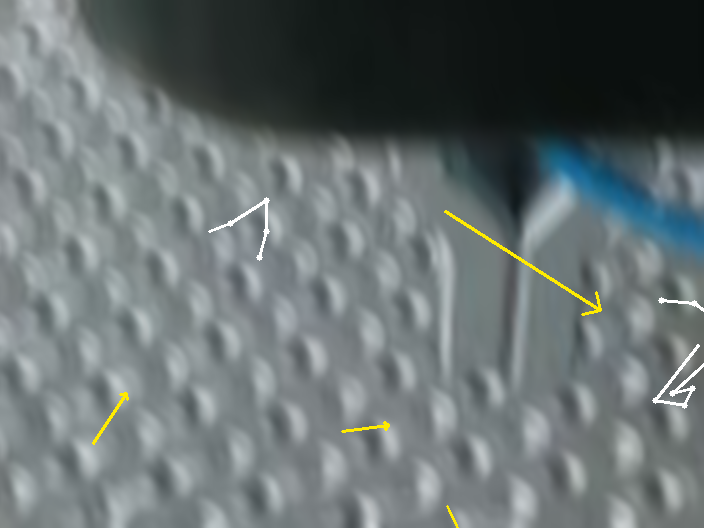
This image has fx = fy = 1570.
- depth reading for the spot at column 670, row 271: 373 millimeters
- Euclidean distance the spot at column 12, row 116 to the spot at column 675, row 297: 175 millimeters
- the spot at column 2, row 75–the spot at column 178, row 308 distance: 100 millimeters
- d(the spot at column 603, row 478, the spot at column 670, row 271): 67 millimeters
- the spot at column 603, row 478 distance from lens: 327 millimeters
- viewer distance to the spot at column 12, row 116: 410 millimeters
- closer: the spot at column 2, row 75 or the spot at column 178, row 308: the spot at column 178, row 308
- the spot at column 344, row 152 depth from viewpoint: 402 millimeters
